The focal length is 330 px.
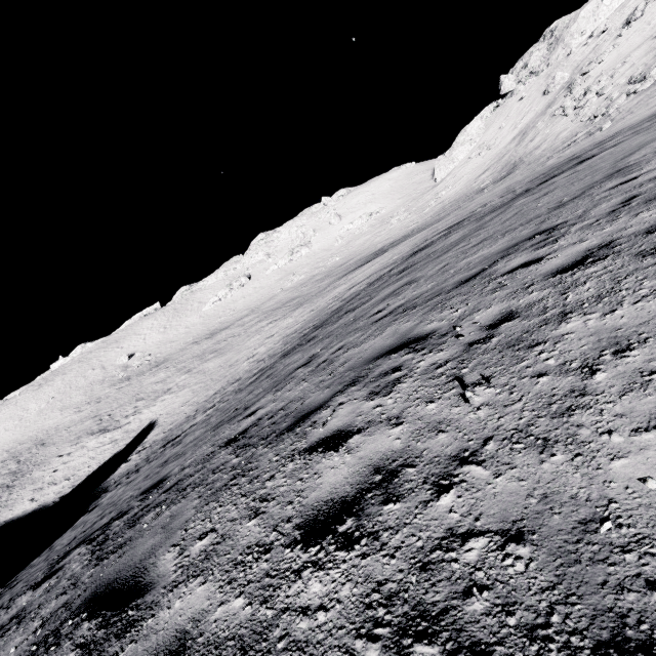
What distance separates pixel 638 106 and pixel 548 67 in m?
34.6

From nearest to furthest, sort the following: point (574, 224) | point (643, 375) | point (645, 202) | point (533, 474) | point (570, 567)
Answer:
1. point (570, 567)
2. point (533, 474)
3. point (643, 375)
4. point (645, 202)
5. point (574, 224)

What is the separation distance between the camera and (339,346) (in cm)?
762

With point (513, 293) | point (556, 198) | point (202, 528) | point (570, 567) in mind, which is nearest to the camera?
point (570, 567)

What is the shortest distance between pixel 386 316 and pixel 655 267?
4917 mm

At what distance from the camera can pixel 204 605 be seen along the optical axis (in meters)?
2.29

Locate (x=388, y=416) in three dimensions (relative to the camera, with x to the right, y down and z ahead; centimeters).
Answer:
(60, 87, 320)

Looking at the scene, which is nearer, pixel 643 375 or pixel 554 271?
pixel 643 375

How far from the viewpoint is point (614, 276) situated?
10.7 ft

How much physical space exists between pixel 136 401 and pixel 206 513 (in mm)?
42083

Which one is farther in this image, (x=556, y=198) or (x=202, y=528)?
(x=556, y=198)

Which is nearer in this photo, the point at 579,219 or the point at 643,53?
the point at 579,219

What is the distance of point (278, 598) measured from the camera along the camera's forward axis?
2012 millimetres

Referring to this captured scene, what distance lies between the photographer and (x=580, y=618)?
120 cm

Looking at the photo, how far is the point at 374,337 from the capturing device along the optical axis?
20.7 feet

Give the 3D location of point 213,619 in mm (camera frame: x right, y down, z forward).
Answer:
(-745, 1900, 2137)

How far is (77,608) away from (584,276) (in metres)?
6.32

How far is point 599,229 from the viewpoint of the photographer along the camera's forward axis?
4910 mm

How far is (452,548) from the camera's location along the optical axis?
5.57 ft

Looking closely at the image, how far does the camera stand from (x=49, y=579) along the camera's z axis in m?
5.18

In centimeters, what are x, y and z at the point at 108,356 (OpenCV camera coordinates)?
(-4424, 567, 6600)

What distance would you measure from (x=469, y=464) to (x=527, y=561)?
681 millimetres

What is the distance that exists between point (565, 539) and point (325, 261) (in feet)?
205
